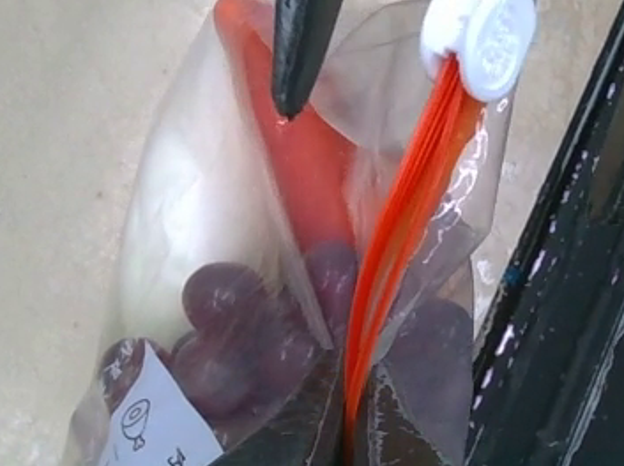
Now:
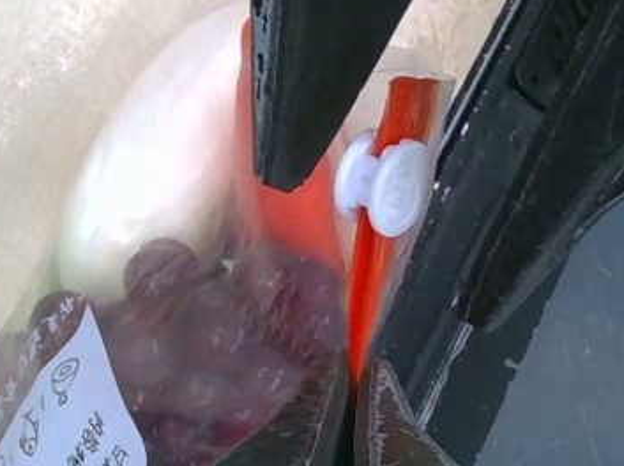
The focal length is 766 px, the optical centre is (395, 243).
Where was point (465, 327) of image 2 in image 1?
out of view
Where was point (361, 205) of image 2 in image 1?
moved
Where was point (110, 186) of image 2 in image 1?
moved
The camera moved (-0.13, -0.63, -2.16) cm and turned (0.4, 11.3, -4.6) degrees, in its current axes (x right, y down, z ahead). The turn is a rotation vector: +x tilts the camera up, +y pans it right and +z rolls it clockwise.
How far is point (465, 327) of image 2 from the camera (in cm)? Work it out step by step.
In image 1: out of view, so can't triangulate
Depth by eye ≈ 47.6 cm
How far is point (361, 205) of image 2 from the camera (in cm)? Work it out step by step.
In image 1: it moved, so can't triangulate
Depth by eye ≈ 12.0 cm
